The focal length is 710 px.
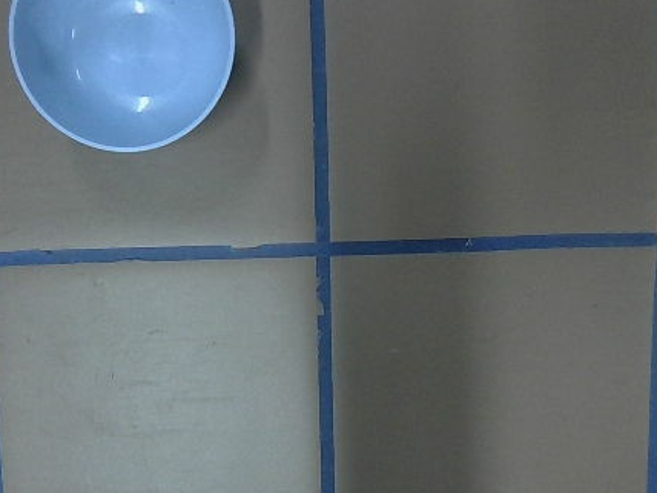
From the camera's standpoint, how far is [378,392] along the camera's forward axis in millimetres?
509

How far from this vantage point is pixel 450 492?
1.696 ft

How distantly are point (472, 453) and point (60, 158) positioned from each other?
35.9 cm

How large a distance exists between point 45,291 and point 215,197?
0.450 ft

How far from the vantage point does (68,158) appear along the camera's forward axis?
0.49 m

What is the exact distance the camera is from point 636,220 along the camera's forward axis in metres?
0.51

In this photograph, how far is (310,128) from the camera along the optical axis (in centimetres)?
49.5

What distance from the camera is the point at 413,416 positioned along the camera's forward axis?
51.2 centimetres

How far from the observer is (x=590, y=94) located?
50.2cm

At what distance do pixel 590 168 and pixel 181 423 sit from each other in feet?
1.12

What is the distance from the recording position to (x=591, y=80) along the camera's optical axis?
0.50 metres

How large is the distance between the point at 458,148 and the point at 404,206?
0.05 meters

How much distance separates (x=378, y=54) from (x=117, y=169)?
19.5 centimetres

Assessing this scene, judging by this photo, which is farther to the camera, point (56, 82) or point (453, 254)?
point (453, 254)

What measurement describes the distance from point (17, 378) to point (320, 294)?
0.22m

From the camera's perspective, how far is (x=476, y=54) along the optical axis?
1.630ft

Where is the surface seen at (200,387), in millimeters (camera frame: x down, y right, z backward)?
(101, -92, -504)

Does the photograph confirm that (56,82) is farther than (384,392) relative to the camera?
No

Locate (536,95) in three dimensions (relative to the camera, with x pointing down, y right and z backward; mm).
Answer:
(-103, 142, -500)

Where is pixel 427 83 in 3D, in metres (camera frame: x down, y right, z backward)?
(-0.111, 0.067, -0.497)
